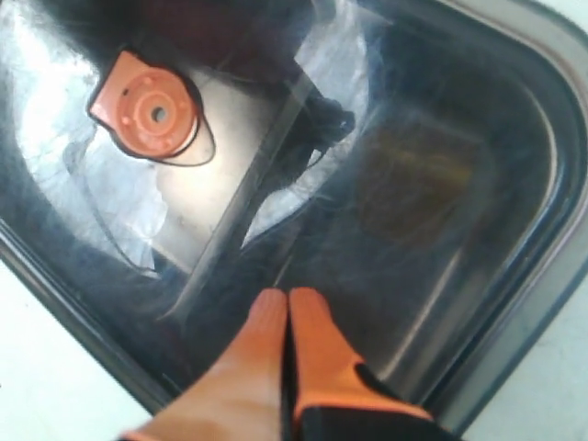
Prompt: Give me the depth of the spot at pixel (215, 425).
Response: 6.1 centimetres

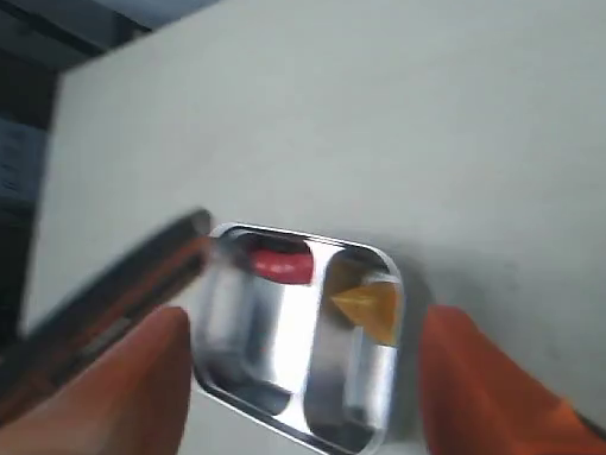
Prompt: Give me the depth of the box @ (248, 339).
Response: 57.6 centimetres

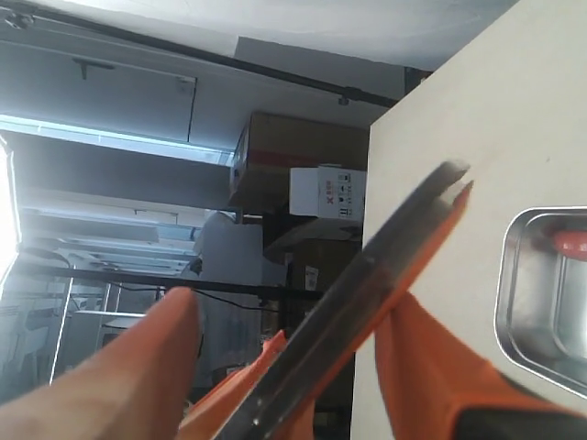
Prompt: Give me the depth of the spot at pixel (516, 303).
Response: 45.9 centimetres

